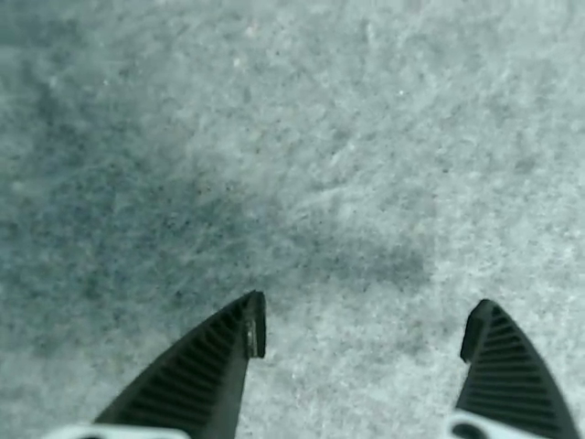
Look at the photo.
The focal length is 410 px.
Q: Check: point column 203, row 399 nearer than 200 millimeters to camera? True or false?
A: true
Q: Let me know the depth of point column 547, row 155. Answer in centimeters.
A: 14.0
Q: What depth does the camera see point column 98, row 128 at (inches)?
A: 5.0
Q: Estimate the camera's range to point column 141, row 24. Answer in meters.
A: 0.127
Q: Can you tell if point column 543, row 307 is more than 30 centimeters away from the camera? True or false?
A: false
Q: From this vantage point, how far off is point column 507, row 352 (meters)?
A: 0.093
